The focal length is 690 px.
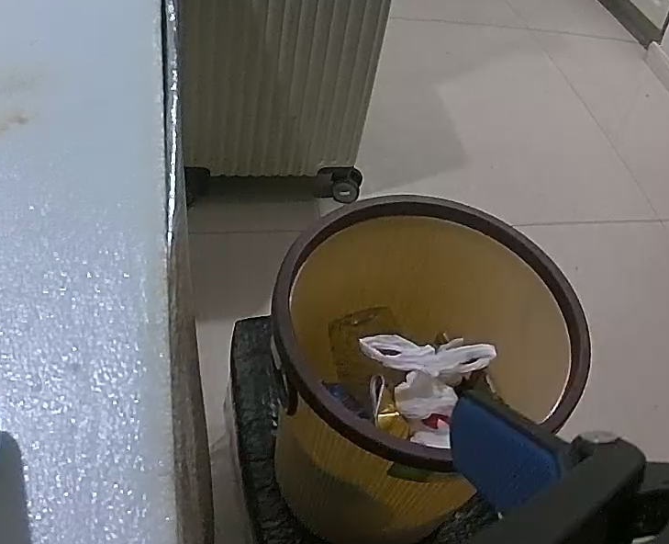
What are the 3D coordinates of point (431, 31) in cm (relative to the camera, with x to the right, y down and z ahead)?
(28.2, -65.1, 179.8)

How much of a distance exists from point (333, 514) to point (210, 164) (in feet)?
2.474

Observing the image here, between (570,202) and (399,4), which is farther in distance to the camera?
(399,4)

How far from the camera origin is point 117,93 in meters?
0.236

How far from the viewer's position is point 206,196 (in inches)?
48.99

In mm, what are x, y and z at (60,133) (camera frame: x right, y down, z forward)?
(-93, -47, 218)

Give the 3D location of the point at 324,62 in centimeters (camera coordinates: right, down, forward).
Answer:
(-1.1, -33.2, 106.1)

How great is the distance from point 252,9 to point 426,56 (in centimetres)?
83.6

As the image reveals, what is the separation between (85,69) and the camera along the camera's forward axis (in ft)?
0.801

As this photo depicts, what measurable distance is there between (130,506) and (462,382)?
0.513m

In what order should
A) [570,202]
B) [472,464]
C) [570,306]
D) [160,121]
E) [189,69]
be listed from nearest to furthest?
[472,464] → [160,121] → [570,306] → [189,69] → [570,202]

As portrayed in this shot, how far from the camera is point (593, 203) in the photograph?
143.4 centimetres

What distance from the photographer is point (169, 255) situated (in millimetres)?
190

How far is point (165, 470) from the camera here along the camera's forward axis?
0.149 m

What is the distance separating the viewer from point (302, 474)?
1.892 feet

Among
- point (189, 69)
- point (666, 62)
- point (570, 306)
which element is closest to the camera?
point (570, 306)

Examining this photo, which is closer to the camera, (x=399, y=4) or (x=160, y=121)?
(x=160, y=121)

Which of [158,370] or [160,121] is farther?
[160,121]

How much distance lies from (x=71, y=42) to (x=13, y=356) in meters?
0.152

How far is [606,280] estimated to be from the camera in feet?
4.238

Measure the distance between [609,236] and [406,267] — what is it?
0.920m

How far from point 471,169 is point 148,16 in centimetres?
122.4

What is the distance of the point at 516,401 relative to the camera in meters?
0.594
